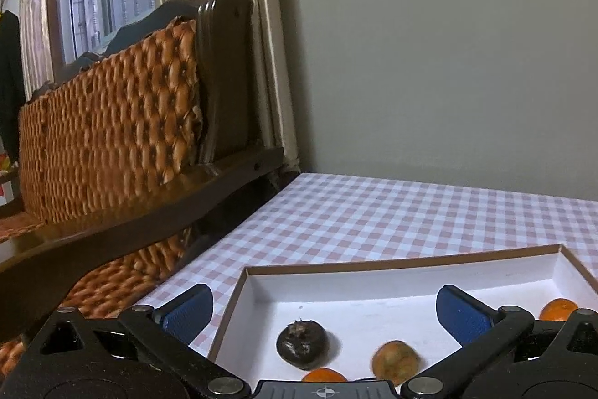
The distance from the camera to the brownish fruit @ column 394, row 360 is 22.8 centimeters.
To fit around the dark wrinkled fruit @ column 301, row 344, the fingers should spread 4.4 centimeters.
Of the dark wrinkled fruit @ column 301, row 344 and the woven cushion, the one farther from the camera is the woven cushion.
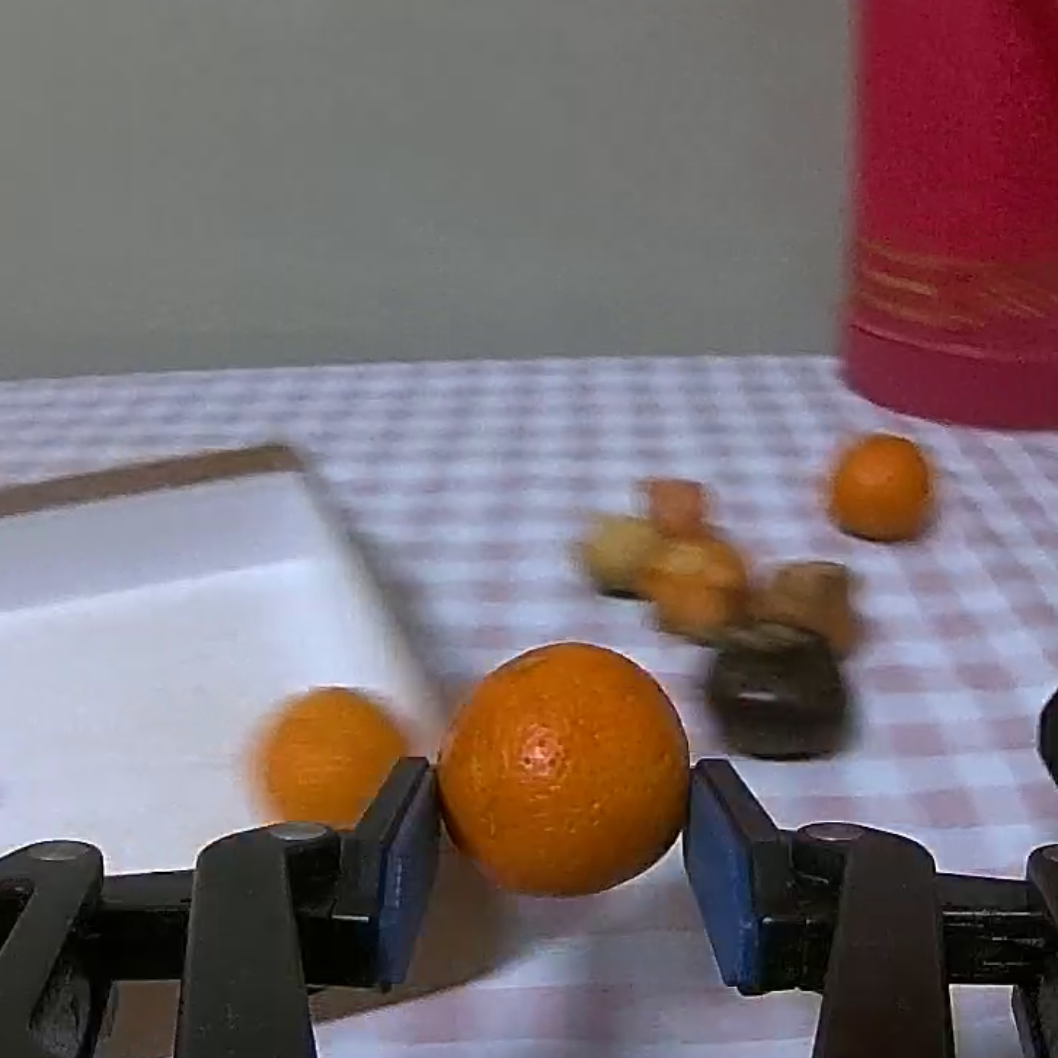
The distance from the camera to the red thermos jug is 42.7 centimeters.
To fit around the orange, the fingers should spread 3.5 centimeters.
